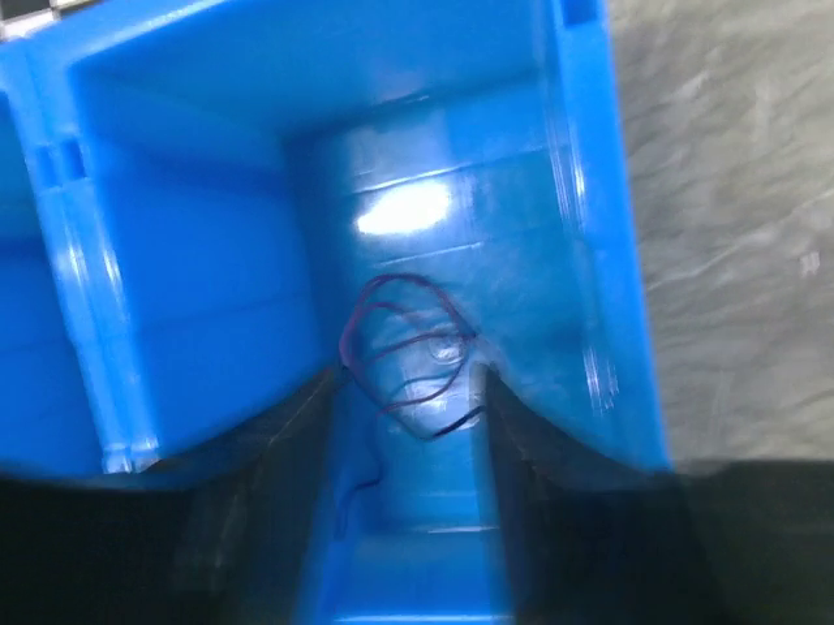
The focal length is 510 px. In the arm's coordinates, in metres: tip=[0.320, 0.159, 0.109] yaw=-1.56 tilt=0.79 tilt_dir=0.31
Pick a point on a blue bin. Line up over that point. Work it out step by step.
Blue bin: at (258, 155)
Spot straight below the gripper: (473, 327)
Gap right in the image ~ -0.091 m
Gap up in the image ~ 0.077 m
Image right, in the arm's axes = (cos(yaw), sin(yaw)) = (cos(-1.56), sin(-1.56)) = (0.011, -1.000)
Image up, in the arm's axes = (-sin(yaw), cos(yaw)) = (1.000, 0.011)
Move = gap right * image right + gap up * image up = -0.091 * (0.011, -1.000) + 0.077 * (1.000, 0.011) = (0.076, 0.092) m
Target = tip + move = (0.320, 0.159) + (0.076, 0.092) = (0.396, 0.251) m
Length of the move = sqrt(0.076**2 + 0.092**2) = 0.119 m
Already lined up (within 0.02 m)? 0.119 >= 0.02, so no
